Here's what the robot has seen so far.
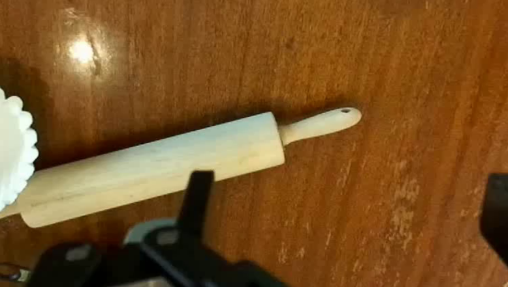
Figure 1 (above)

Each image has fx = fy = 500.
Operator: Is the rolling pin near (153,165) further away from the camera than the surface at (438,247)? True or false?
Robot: False
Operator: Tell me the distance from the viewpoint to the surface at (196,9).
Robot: 490 millimetres
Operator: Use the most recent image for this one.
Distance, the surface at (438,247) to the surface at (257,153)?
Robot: 324 millimetres
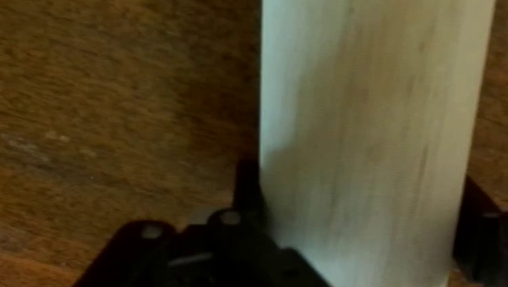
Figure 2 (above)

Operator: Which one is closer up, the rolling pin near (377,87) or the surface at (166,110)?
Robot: The rolling pin near (377,87)
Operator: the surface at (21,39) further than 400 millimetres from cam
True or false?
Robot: False
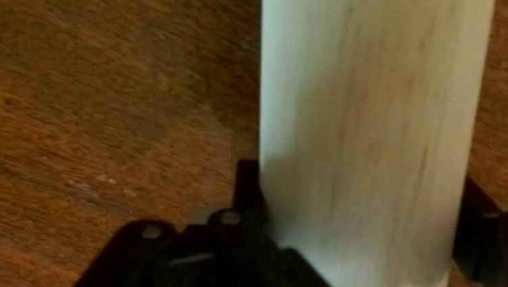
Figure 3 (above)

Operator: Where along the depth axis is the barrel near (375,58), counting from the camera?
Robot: 116 millimetres
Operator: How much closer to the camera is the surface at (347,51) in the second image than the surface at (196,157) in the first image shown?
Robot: 397 millimetres
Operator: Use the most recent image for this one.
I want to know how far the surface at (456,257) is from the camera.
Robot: 145 millimetres
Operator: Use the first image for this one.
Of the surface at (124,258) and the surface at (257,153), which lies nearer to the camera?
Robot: The surface at (124,258)
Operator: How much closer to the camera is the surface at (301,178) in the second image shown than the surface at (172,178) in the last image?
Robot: 89 millimetres
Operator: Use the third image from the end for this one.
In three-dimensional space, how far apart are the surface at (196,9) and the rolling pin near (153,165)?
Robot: 162 millimetres
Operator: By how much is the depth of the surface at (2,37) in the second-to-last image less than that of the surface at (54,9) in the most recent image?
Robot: 32 millimetres
